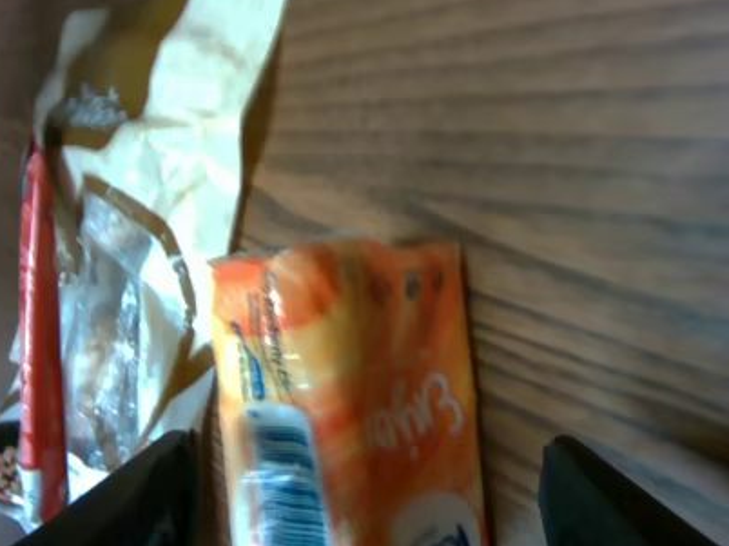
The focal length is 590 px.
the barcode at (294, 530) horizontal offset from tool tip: 1.3 centimeters to the left
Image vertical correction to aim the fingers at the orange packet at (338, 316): up
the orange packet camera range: 9.4 centimeters
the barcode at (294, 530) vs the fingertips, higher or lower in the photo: lower
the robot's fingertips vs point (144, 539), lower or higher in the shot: higher
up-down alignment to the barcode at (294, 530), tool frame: 1.1 centimeters down
